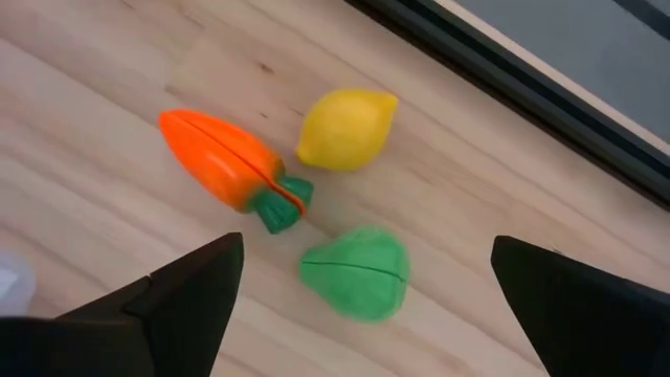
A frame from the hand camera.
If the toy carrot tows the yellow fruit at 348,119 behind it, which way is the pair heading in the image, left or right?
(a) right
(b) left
b
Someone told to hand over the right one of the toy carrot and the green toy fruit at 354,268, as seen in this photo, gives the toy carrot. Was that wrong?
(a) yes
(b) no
a
